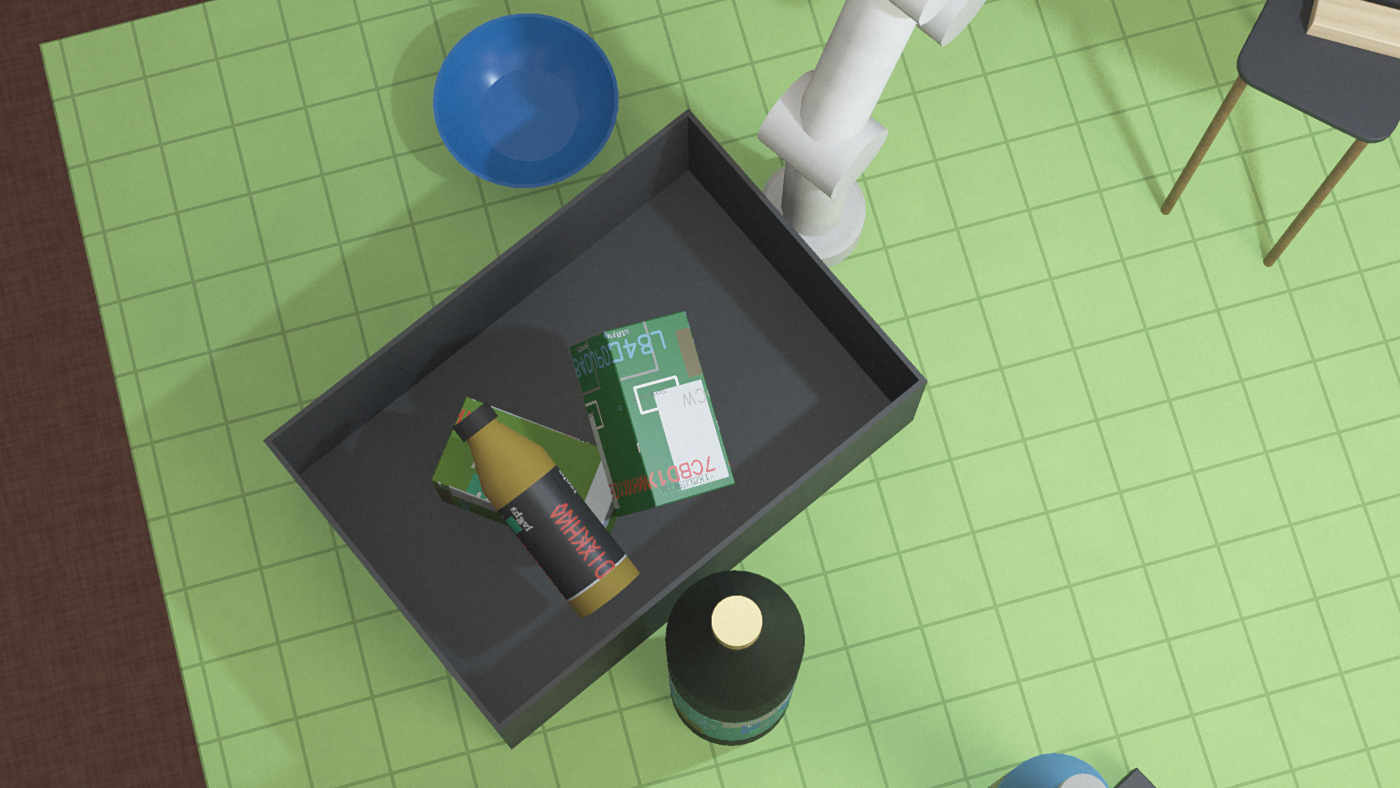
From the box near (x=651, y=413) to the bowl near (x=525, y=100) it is 33 cm.
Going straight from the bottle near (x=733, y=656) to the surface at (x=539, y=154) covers 52 cm.
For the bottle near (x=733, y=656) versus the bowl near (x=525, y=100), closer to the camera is the bottle.
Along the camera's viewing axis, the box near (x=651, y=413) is 164 cm out.
